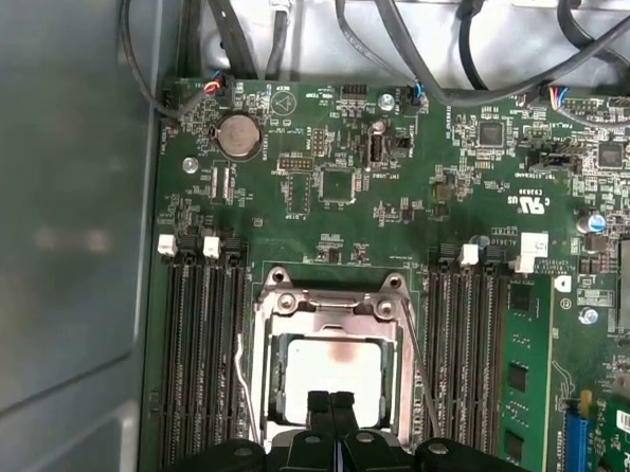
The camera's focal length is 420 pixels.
Q1. Does the spot at pixel (514, 147) lie farther from the camera than the spot at pixel (614, 468)?
A1. Yes

Q2. Could you estimate how far the spot at pixel (598, 211) is from the camera?
A2. 8.0 in

Q3. How far back from the lens is the spot at pixel (109, 423)?
A3. 6.8 in

Q4. Do you think the spot at pixel (101, 145) or the spot at pixel (573, 359) is closer to the camera?
A4. The spot at pixel (101, 145)

Q5. Can you estimate how far the spot at pixel (573, 359) is from the spot at pixel (514, 147)?
A5. 4.1 in

Q6. How far off is the spot at pixel (101, 380) from whoever took this picture?
A6. 6.4 in

